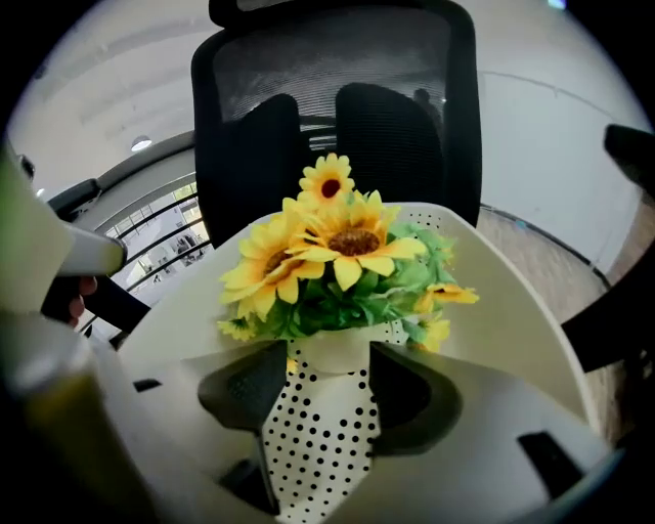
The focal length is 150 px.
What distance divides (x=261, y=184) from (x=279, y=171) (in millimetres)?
36

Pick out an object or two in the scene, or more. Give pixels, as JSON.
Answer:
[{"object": "white perforated basket", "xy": [512, 307]}]

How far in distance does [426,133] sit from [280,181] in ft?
0.670

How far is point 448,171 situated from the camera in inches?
5.87

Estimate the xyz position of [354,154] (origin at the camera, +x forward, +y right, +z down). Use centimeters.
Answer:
(17.1, 3.2, -13.9)

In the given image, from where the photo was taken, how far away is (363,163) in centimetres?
17.4

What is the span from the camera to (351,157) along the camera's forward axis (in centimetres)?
17.4

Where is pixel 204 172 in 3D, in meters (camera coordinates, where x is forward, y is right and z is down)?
(0.197, -0.213, -0.156)

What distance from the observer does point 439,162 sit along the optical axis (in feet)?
0.487

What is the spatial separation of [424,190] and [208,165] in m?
0.332

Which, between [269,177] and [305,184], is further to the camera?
[269,177]

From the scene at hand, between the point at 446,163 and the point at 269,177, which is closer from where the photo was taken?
the point at 446,163

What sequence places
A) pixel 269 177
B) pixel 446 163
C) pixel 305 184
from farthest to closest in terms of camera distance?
1. pixel 269 177
2. pixel 446 163
3. pixel 305 184

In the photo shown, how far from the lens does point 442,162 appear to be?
0.482ft

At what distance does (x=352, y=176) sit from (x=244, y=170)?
0.164 m

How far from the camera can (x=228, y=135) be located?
0.566 feet

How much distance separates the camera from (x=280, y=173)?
0.197 meters

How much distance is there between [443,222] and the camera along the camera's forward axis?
149mm
